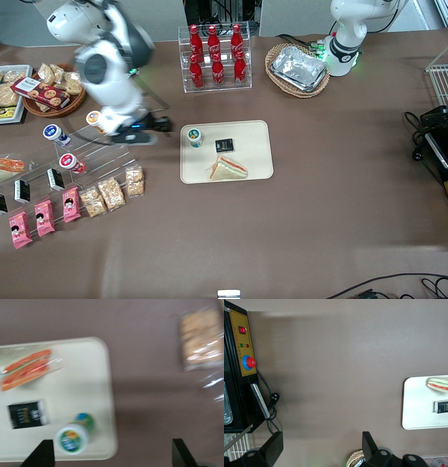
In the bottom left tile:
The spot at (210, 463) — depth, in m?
About 0.426 m.

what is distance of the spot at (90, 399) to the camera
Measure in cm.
About 44.1 cm.

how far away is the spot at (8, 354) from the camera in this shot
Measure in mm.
About 400 mm.

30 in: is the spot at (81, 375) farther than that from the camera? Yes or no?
No.

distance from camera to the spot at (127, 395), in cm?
About 42.8 cm.

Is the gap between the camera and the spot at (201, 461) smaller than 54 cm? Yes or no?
Yes.

